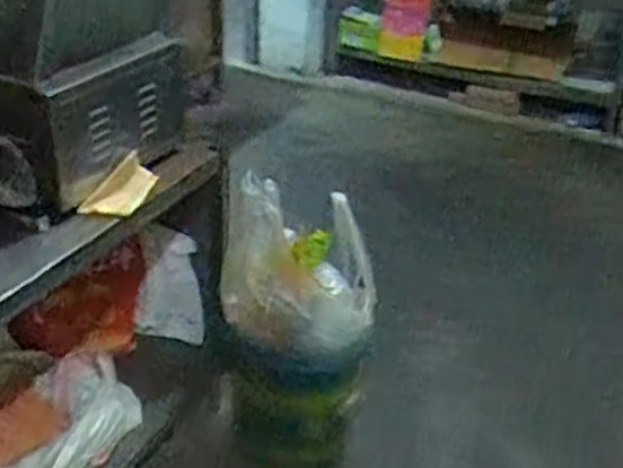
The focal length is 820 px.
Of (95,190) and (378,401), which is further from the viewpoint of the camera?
(378,401)

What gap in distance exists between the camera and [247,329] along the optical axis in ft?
5.42

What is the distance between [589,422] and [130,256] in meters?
1.01

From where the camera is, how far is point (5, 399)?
5.160 ft

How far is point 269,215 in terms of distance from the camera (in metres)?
1.47

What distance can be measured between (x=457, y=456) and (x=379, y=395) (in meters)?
0.22

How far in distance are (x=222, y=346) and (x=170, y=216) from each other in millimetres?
366

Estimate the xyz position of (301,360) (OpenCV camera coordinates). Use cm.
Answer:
(-2.0, 26.4, 170.2)

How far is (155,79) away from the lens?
1314 millimetres

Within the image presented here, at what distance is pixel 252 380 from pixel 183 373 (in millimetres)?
159

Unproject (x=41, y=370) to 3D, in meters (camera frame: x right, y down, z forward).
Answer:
(-0.545, 0.274, 1.629)

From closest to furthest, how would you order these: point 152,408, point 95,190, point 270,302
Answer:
point 95,190 < point 270,302 < point 152,408

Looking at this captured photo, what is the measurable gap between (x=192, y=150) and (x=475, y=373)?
74.7 centimetres

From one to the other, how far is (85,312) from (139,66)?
2.131 feet

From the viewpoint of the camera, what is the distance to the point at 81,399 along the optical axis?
155.1cm

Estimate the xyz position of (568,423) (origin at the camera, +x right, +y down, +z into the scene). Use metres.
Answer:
(0.529, 0.390, 1.675)

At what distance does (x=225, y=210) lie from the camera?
5.496 feet

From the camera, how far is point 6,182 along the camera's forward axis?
1.26 metres

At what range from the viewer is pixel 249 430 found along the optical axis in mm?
1858

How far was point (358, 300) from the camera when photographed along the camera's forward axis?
5.585 feet

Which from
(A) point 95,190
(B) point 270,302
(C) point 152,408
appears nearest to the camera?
(A) point 95,190

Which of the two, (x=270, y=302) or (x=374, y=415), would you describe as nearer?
(x=270, y=302)

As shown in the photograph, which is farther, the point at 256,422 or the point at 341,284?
the point at 256,422
